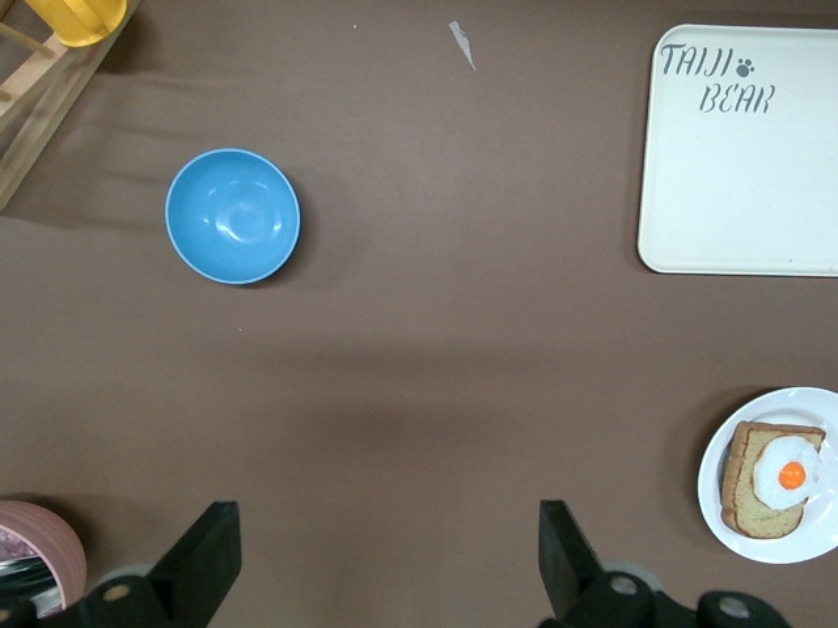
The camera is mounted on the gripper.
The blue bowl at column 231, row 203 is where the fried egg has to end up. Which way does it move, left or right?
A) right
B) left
B) left
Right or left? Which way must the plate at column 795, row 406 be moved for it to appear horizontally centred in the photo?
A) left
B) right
A) left
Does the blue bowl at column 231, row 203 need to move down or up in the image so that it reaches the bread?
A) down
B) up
A) down
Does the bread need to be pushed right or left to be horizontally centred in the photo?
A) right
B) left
B) left
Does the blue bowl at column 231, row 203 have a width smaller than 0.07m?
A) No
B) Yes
A) No
